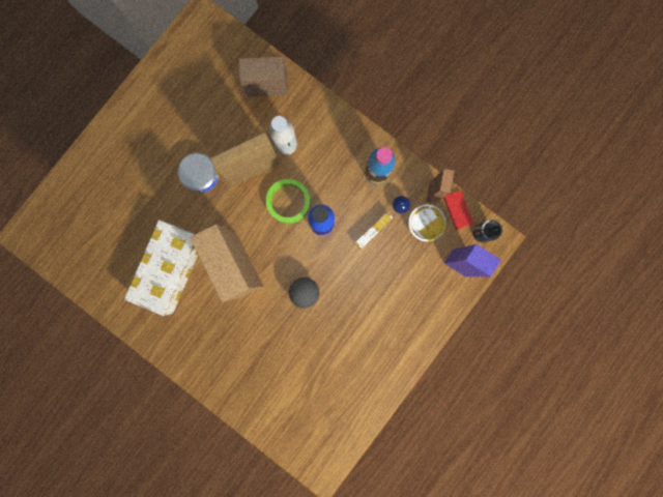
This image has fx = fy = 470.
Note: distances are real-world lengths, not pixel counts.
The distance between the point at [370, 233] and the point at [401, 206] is 8.9 cm.
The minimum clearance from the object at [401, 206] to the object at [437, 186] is 3.9 cm.
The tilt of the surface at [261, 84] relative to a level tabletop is 89 deg.
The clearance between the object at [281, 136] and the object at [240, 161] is 1.0 cm.
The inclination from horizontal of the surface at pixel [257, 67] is 0 deg.
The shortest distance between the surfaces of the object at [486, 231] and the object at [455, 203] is 0.7 cm.
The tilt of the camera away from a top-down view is 4 deg.
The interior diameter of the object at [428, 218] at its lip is 7.4 cm.
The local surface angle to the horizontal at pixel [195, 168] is 0 deg.
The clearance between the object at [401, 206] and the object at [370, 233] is 1.5 cm.
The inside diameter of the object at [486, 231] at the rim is 3.7 cm.
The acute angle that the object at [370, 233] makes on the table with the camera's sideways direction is 44 deg.
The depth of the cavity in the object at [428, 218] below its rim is 2.3 cm.
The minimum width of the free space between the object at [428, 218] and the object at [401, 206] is 0.9 cm.
